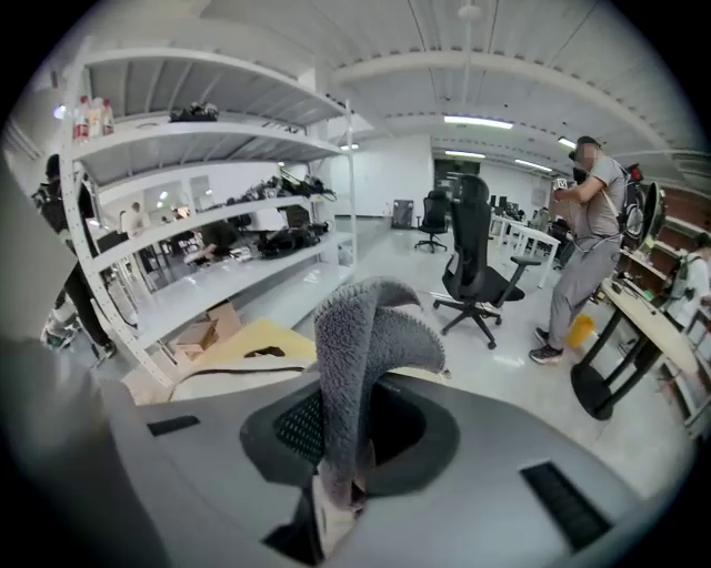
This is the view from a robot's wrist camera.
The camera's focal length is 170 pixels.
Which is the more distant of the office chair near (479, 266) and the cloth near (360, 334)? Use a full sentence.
In terms of distance to the camera, between the office chair near (479, 266) and the cloth near (360, 334) the larger belongs to the office chair.
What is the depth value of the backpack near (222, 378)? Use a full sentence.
The backpack near (222, 378) has a depth from the camera of 18.9 centimeters.
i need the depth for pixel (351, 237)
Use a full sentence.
The image puts pixel (351, 237) at a depth of 179.8 centimeters.
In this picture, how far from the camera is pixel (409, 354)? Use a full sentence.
The depth of pixel (409, 354) is 8.6 centimeters.
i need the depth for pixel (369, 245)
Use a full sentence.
The distance between the lens and pixel (369, 245) is 329.8 centimeters.
